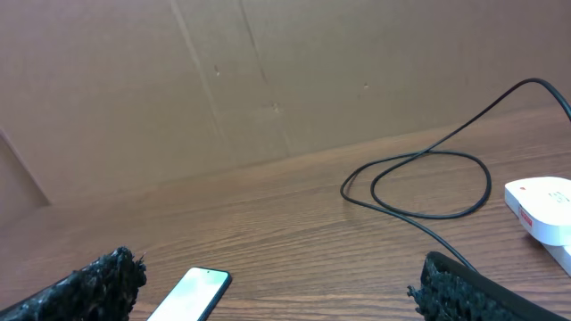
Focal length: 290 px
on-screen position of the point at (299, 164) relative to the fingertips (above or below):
above
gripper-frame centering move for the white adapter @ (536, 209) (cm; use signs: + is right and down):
22.8, 7.7
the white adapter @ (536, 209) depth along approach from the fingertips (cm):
14.6
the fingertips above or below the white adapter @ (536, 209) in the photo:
below
